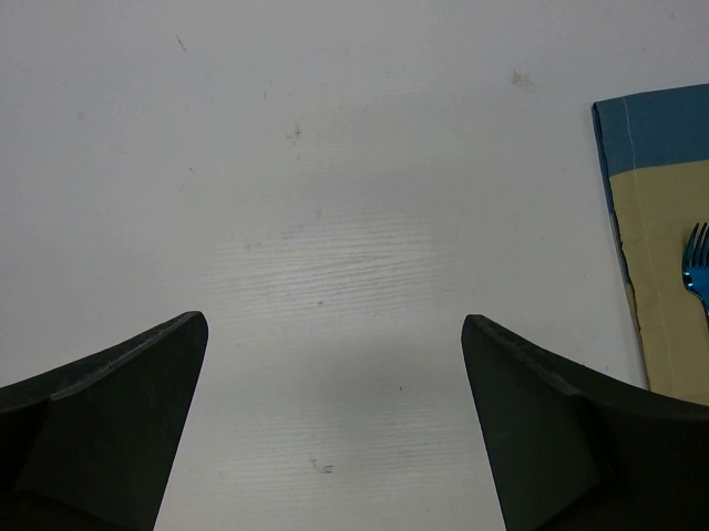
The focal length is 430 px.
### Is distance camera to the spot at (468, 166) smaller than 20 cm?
No.

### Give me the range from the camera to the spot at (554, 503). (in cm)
~8.3 cm.

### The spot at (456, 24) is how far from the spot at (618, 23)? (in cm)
~13.6 cm.

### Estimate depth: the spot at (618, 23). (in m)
~0.362 m.

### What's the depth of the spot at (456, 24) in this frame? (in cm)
~36.8 cm.

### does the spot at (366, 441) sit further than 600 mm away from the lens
No.

